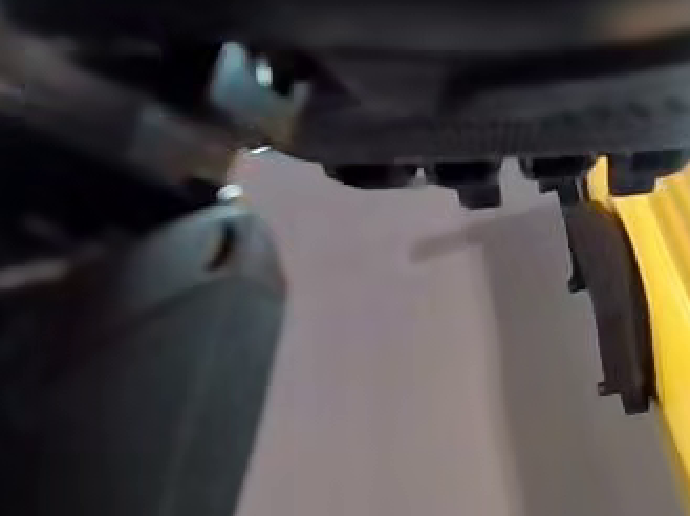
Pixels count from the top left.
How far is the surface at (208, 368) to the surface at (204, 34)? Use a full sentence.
The surface at (208, 368) and the surface at (204, 34) sit about 1.3 inches from each other.
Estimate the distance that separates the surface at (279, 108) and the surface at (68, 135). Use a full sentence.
The distance separating the surface at (279, 108) and the surface at (68, 135) is roughly 0.8 inches.
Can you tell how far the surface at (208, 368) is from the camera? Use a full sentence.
Seen from the camera, the surface at (208, 368) lies at a depth of 2.6 inches.
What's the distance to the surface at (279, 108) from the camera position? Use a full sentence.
From where the picture was taken, the surface at (279, 108) is about 2.7 inches away.
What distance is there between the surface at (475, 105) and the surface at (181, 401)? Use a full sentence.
Taking depth into account, the surface at (475, 105) and the surface at (181, 401) are 1.7 inches apart.
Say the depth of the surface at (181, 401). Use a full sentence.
From the lens, the surface at (181, 401) is about 2.5 inches away.
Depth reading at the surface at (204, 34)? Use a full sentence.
Seen from the camera, the surface at (204, 34) lies at a depth of 2.4 inches.
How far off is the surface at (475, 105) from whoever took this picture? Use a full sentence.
The surface at (475, 105) has a depth from the camera of 2.6 inches.
